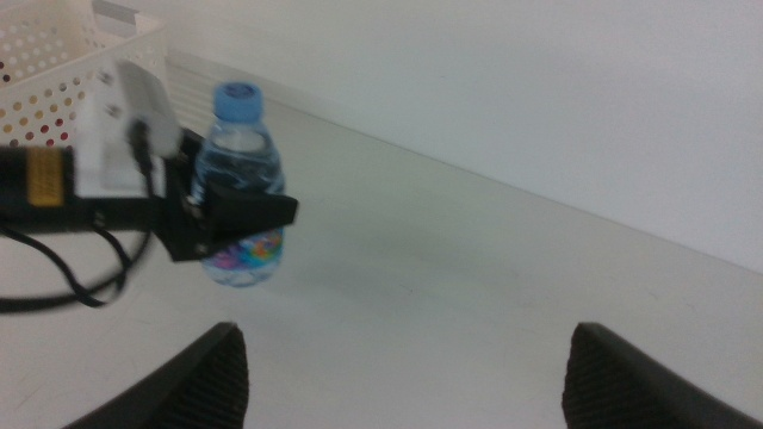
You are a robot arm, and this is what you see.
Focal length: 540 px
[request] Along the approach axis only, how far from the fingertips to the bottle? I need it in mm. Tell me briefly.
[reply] About 242 mm along the axis.
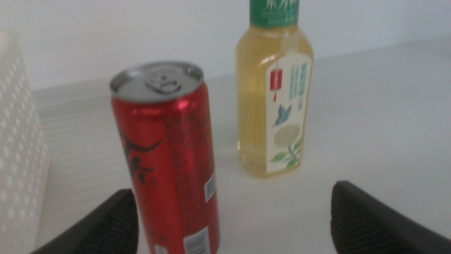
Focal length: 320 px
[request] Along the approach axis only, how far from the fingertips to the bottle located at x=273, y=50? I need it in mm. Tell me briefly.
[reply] About 162 mm along the axis.
